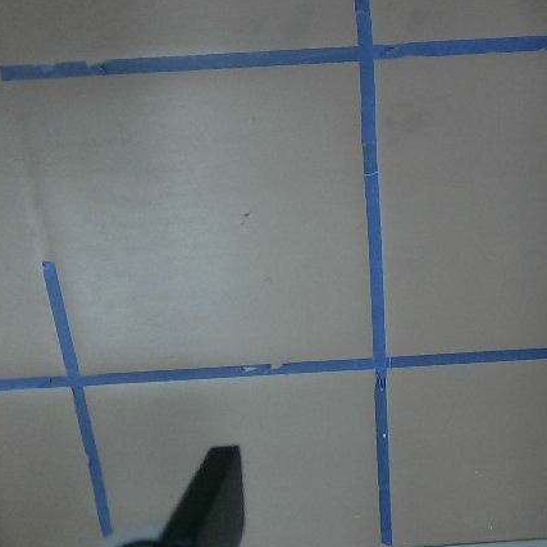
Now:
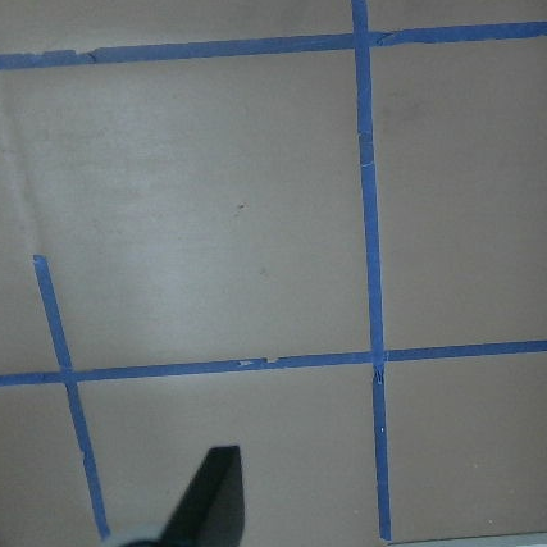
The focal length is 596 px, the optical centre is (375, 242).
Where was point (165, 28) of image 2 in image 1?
[174, 41]
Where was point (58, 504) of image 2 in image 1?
[63, 507]
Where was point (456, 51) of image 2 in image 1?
[459, 64]
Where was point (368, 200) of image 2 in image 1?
[371, 209]
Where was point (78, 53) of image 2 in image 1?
[89, 64]
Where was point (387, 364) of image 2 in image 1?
[389, 370]
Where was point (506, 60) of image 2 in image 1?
[507, 73]
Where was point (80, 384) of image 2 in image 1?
[86, 389]
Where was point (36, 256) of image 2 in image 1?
[45, 262]
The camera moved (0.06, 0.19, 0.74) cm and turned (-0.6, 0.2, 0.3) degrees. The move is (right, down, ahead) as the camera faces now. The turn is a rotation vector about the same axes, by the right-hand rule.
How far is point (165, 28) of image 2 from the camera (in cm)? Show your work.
Match in image 1: (174, 41)
Lens distortion: small
With the camera's turn undone = (174, 41) rotated by (0.6, -0.2, -0.3) degrees = (170, 35)
Disparity in y = 35 - 28 = 7 px, too small to triangulate
Estimated depth ≈ 39.1 cm
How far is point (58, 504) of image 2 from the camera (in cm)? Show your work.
Match in image 1: (63, 507)
Lens distortion: small
With the camera's turn undone = (63, 507) rotated by (0.6, -0.2, -0.3) degrees = (63, 502)
Disparity in x = 63 - 58 = 5 px, too small to triangulate
Estimated depth ≈ 51.2 cm
